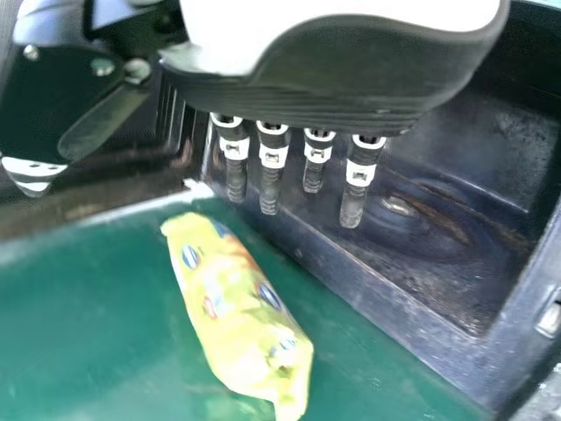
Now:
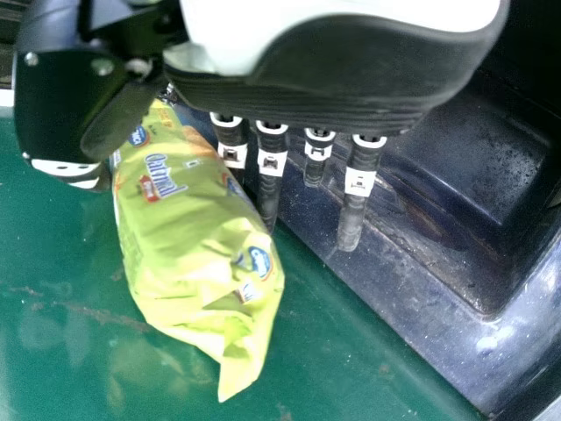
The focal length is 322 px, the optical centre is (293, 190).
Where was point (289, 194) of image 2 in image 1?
[317, 256]
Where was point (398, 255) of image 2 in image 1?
[404, 298]
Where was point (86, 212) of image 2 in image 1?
[168, 316]
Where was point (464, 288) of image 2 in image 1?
[464, 312]
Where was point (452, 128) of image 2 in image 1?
[465, 128]
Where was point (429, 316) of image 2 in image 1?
[435, 341]
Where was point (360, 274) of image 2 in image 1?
[380, 313]
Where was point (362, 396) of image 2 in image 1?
[386, 409]
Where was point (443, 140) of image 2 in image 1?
[460, 142]
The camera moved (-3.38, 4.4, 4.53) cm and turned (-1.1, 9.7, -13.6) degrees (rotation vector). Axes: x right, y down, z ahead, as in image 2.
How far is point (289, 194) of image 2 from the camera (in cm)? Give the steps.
In image 1: (317, 256)
Lens distortion: small
Corrected for the turn = (317, 256) rotated by (1.1, -9.7, 13.6) degrees = (247, 247)
Disparity in y = 247 - 194 = 53 px
Pixels from centre = 247 - 190 = 57 px
Depth = (focal length · move down - pixels from centre · move ahead) / disparity = (322 · 4.4 - 57 · 4.53) / 53 = (1416.8 - 258.21) / 53 = 1158.59 / 53 = 21.9 cm
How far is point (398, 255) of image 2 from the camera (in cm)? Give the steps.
In image 1: (404, 298)
Lens distortion: too large to triangulate
Depth ≈ 16.0 cm
